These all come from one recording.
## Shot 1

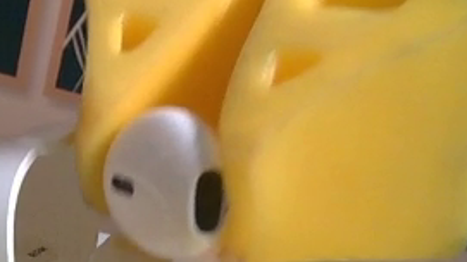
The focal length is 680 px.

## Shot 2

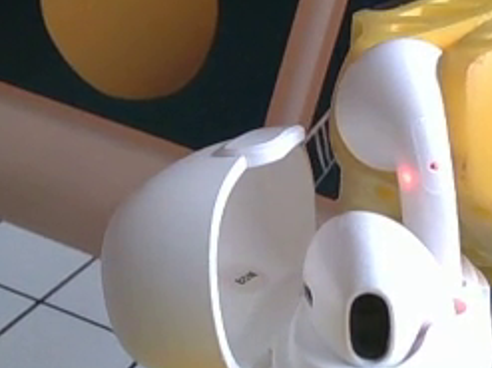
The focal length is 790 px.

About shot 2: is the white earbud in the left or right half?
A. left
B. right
B
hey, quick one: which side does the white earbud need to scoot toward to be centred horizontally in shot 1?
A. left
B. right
B
